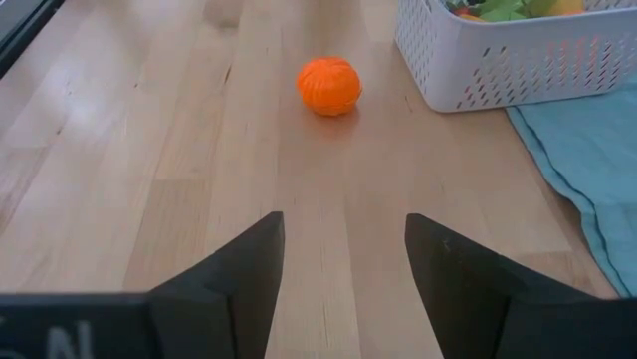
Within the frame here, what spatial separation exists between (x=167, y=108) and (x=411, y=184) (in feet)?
0.724

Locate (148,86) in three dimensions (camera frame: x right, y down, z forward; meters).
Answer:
(-0.162, -0.087, 0.308)

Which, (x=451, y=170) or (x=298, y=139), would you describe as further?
(x=298, y=139)

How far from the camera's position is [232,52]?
0.337 m

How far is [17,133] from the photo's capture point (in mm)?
277

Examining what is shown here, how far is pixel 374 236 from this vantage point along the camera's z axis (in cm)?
21.4

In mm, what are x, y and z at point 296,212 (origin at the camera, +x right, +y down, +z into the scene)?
(-15, 25, 225)

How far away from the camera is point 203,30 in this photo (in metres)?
0.363

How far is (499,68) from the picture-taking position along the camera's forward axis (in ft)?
0.761

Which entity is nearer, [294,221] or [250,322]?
[250,322]

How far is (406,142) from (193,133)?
17.6 cm

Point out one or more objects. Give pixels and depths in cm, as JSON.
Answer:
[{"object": "mandarin", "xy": [330, 85], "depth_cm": 25.4}]

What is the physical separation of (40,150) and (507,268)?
1.101ft

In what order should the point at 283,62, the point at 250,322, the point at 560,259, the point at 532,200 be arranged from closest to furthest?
the point at 250,322 < the point at 560,259 < the point at 532,200 < the point at 283,62

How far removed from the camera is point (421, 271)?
0.308 ft

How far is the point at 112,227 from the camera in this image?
0.725ft

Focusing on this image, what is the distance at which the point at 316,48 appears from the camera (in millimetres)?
337

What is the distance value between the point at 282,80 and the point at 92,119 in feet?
0.566
